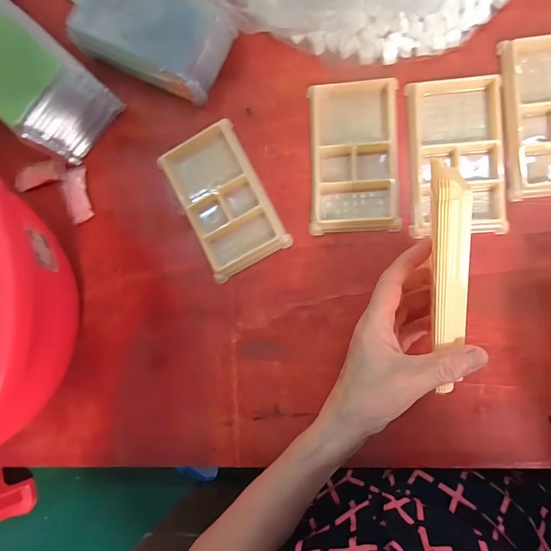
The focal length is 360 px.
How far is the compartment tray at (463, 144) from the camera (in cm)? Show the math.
Opposite edges: (467, 77), (474, 232)
Actual size: about 13.5 cm
Size in the image = sqrt((474 - 467)^2 + (232 - 77)^2) = 155 px
Depth = focal length * actual size / size in the image = 360 * 13.5 / 155 = 31.4 cm
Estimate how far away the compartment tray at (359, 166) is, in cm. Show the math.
Opposite edges: (350, 82), (355, 231)
Actual size: about 13.4 cm
Size in the image = sqrt((355 - 350)^2 + (231 - 82)^2) = 149 px
Depth = focal length * actual size / size in the image = 360 * 13.4 / 149 = 32.4 cm
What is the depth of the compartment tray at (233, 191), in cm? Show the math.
Opposite edges: (190, 137), (256, 263)
Actual size: about 13.3 cm
Size in the image = sqrt((256 - 190)^2 + (263 - 137)^2) = 142 px
Depth = focal length * actual size / size in the image = 360 * 13.3 / 142 = 33.7 cm
